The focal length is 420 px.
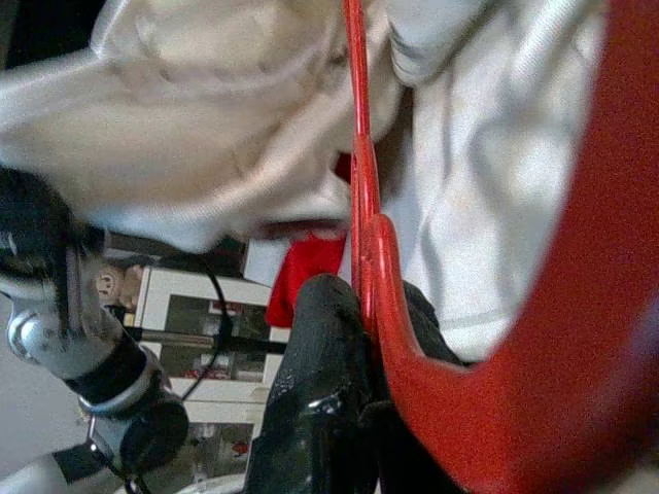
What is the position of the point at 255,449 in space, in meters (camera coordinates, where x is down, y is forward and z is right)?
(0.030, 0.063, -0.010)

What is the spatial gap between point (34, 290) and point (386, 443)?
0.251 m

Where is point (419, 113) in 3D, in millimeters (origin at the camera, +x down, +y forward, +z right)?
(-83, 261, 58)

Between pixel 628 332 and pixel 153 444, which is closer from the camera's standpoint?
pixel 628 332

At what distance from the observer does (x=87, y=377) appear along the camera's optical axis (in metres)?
0.332

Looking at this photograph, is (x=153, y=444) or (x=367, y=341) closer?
(x=367, y=341)

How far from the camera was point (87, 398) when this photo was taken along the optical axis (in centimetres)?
33.5

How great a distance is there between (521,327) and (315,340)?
34 mm

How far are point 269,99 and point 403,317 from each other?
19.9 cm

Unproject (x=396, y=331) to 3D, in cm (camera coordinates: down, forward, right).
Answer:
(1.3, 6.4, 1.1)

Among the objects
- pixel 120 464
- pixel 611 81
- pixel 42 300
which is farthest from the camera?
pixel 120 464

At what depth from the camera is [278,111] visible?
24.3cm

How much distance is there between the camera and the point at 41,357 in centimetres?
29.6

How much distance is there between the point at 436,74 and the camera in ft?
0.805

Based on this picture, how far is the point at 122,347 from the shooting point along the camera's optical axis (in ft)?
1.131

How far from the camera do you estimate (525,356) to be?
5.6cm

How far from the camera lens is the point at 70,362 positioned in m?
0.313

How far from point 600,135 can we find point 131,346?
14.51 inches

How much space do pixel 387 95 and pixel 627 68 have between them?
0.195 m

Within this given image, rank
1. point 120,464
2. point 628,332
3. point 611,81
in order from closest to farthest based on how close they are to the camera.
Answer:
point 628,332, point 611,81, point 120,464

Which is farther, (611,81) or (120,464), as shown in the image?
(120,464)

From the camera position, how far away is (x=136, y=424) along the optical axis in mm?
353

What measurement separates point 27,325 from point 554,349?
0.316 meters
